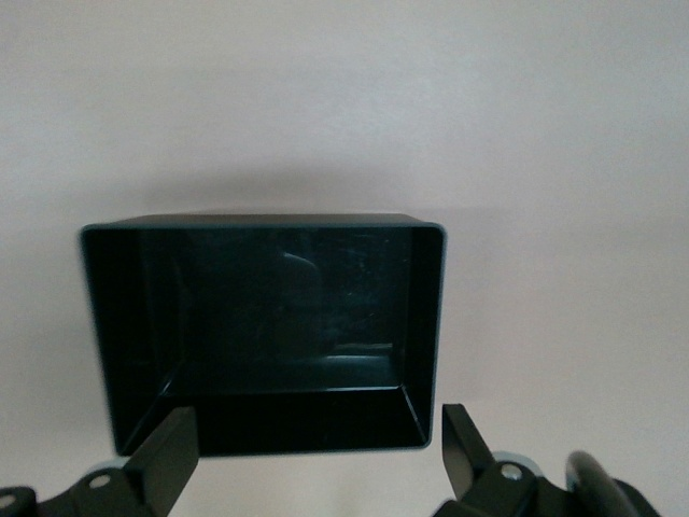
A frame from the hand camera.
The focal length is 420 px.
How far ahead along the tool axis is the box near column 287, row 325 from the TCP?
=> Approximately 304 mm.
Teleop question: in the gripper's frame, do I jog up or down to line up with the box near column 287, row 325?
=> Down.
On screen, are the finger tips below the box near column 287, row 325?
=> Yes.
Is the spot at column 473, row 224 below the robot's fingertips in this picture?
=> No.
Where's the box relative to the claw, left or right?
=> Left.
